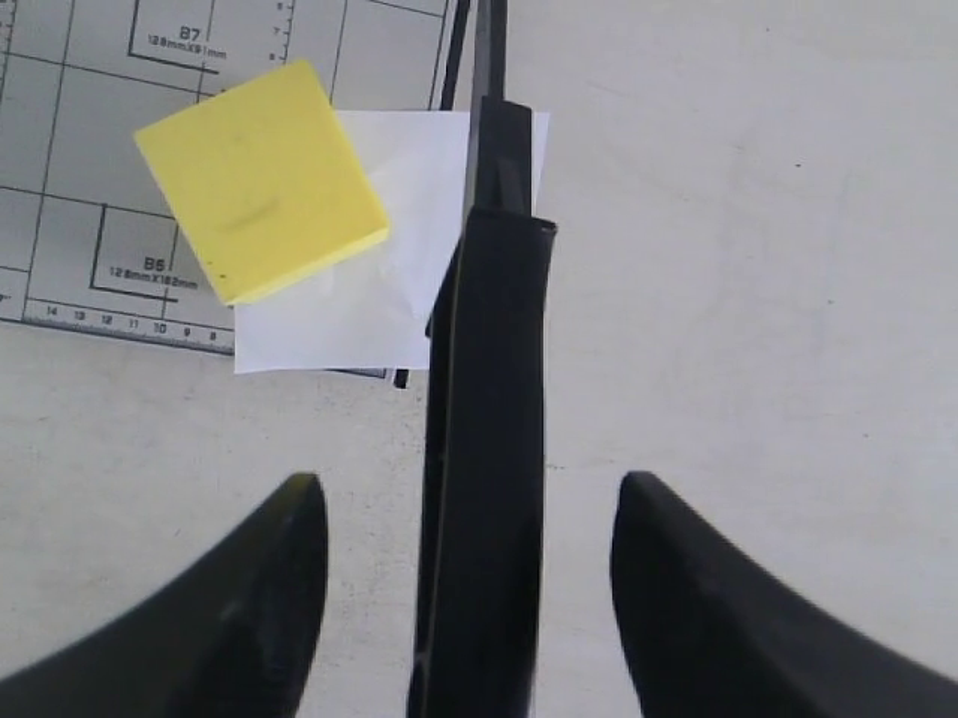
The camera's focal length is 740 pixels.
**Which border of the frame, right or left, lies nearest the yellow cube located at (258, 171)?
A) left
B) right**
A)

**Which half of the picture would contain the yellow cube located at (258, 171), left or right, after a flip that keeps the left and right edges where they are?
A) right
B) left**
B)

